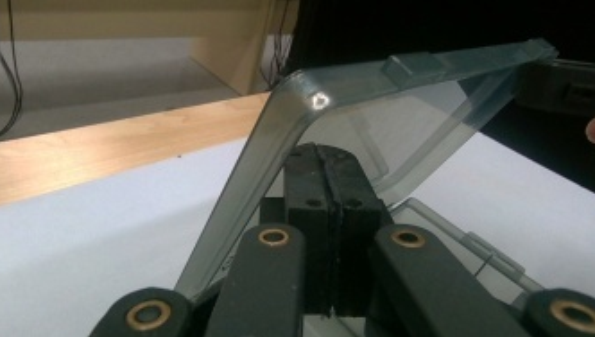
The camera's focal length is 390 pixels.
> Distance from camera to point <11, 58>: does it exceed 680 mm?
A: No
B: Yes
B
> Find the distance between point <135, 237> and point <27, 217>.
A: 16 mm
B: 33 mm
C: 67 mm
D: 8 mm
C
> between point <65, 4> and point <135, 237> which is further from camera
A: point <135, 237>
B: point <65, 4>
B
